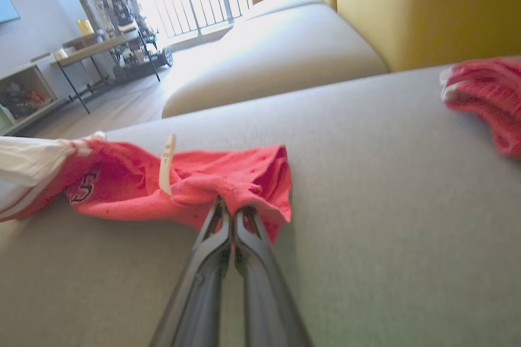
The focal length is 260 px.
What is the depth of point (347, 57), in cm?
58.6
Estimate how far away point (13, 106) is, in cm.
215.2
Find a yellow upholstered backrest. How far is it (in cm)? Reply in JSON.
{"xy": [436, 15], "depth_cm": 44.3}
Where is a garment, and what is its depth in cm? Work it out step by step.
Pixel: (504, 89)
Opposite edges: (504, 58), (504, 154)
Apparent size = 154 - 58 = 96 px
True size ≈ 7.0 cm
Depth = focal length · true size / apparent size = 260 · 7.0 / 96 = 19.0 cm
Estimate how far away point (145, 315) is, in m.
0.180
